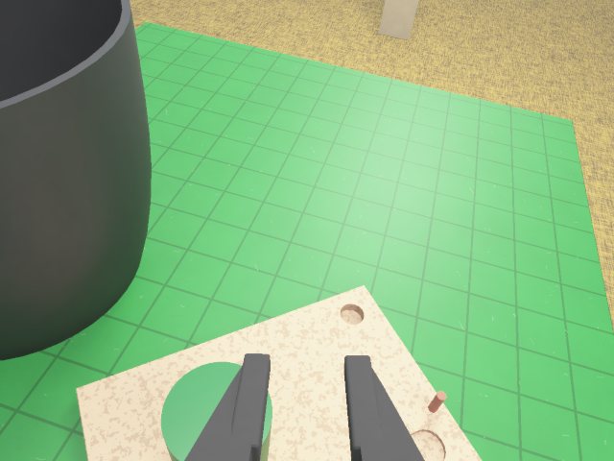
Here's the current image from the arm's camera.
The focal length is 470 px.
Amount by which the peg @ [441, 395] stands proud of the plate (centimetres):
2 centimeters
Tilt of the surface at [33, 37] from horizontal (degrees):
87°
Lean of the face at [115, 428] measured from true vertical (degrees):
90°
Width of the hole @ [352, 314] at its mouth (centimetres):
2 centimeters
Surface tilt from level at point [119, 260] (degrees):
79°
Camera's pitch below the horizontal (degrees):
47°
